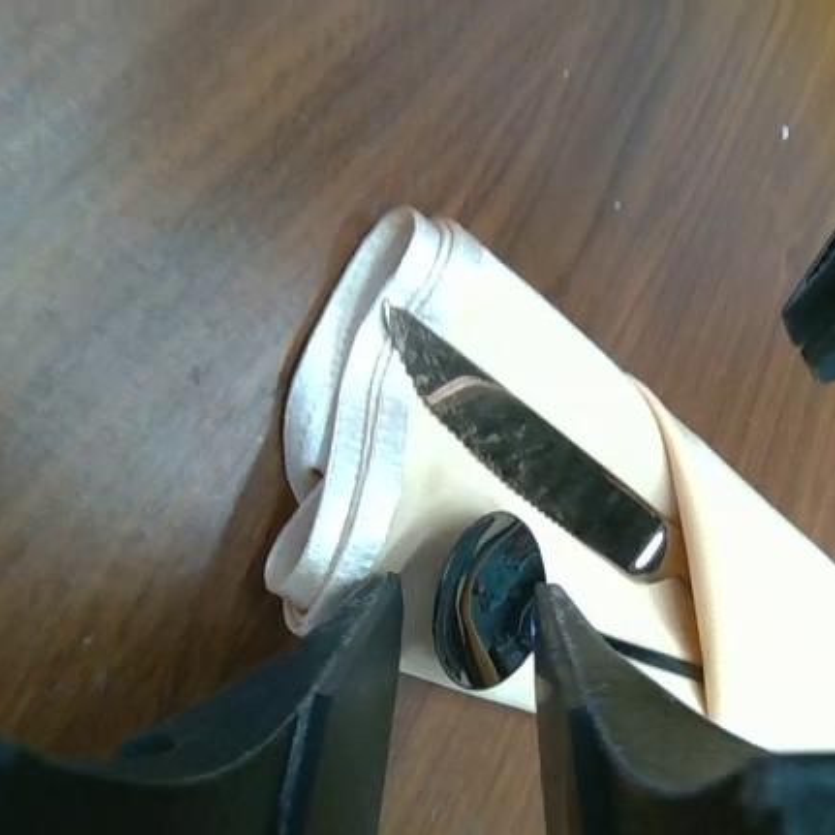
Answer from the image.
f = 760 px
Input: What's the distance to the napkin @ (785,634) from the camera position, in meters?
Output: 0.254
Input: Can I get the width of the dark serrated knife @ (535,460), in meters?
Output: 0.019
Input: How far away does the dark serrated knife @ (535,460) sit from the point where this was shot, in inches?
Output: 7.3
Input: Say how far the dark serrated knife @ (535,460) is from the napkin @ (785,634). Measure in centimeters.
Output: 12.5
